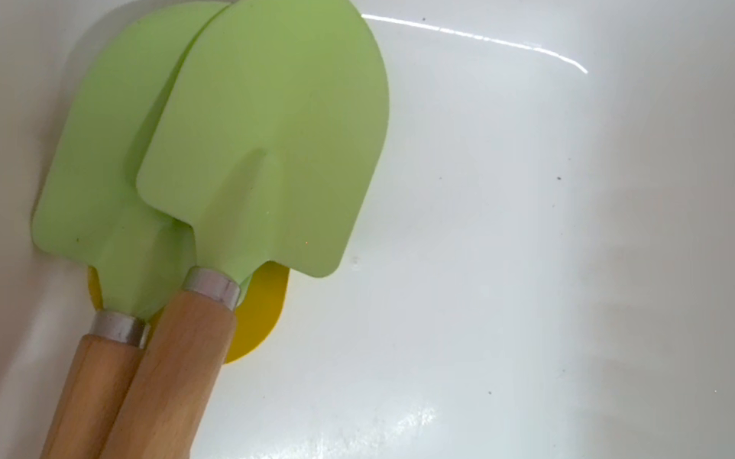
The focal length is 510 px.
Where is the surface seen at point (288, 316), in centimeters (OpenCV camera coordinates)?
(-3.1, 3.0, 18.8)

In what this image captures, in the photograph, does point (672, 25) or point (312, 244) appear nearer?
point (312, 244)

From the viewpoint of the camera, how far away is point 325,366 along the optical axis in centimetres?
19.4

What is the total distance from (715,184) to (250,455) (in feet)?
0.60

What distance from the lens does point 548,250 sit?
0.23 meters

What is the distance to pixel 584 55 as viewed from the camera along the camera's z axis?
0.721ft

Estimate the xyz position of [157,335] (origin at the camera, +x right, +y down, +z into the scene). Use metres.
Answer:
(-0.060, 0.028, 0.137)

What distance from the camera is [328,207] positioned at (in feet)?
0.55

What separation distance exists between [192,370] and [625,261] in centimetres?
17.2

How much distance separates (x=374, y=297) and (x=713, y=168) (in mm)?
121

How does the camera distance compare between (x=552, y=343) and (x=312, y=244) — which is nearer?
(x=312, y=244)

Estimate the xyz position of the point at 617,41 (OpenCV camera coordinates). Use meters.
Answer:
(0.091, -0.067, 0.210)

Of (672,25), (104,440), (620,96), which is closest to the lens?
(104,440)

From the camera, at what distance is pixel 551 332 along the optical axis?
22.7 cm

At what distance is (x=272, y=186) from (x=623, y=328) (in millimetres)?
150

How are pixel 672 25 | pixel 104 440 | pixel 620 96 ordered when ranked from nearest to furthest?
pixel 104 440, pixel 672 25, pixel 620 96

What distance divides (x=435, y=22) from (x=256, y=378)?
14.3 centimetres

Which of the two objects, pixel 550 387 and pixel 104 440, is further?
pixel 550 387

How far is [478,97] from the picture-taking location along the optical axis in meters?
0.21

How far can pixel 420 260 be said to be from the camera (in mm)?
205

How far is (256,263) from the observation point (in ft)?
0.52

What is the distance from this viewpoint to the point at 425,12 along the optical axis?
198 millimetres

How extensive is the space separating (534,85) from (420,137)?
0.174 ft
